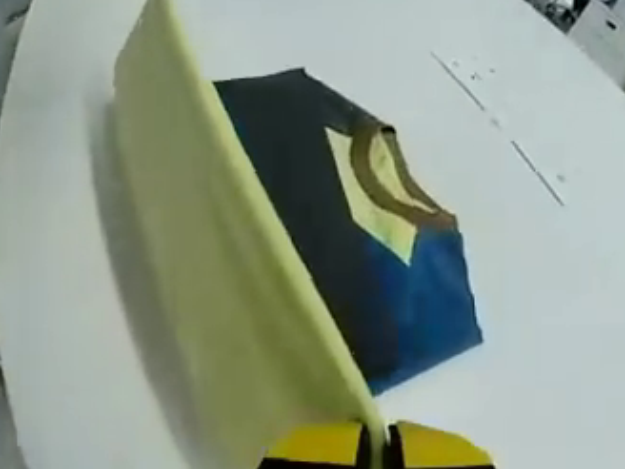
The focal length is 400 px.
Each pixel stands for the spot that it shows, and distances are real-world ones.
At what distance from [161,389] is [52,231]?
15.0 cm

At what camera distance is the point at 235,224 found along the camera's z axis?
155 mm

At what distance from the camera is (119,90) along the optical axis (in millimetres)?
292

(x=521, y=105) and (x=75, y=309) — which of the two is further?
(x=521, y=105)

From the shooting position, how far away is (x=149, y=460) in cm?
20.3

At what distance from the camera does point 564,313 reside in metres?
0.325

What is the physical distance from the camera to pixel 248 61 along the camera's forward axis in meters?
0.421

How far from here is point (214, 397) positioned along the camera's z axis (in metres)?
0.191

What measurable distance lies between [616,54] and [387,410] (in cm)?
236.2

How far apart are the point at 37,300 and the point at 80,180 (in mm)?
108

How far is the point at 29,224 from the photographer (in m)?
0.267

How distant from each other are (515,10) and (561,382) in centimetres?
91.6

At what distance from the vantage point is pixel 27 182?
0.285 meters

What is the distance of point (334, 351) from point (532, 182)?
0.402 meters

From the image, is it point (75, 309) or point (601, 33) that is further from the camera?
point (601, 33)

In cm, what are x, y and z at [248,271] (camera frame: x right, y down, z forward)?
(-2.4, 1.4, 14.9)

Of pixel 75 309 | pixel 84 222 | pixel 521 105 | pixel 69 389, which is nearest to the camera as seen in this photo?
pixel 69 389

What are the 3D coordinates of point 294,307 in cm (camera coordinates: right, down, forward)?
(-0.6, 2.4, 13.1)

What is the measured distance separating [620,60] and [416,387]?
2.326 m

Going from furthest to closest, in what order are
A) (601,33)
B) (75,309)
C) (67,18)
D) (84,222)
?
(601,33)
(67,18)
(84,222)
(75,309)

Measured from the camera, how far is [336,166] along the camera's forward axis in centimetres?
35.3

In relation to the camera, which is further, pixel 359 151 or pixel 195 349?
pixel 359 151

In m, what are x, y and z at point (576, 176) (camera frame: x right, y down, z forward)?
(0.352, -0.080, 0.453)
